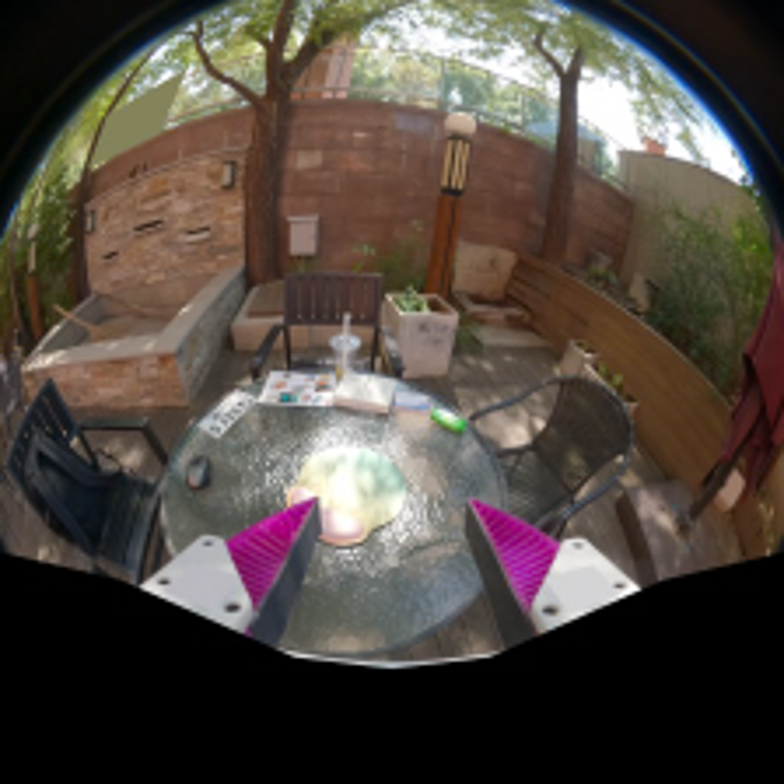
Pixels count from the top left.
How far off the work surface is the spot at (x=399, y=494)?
0.0 inches
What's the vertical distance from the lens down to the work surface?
20.3 inches
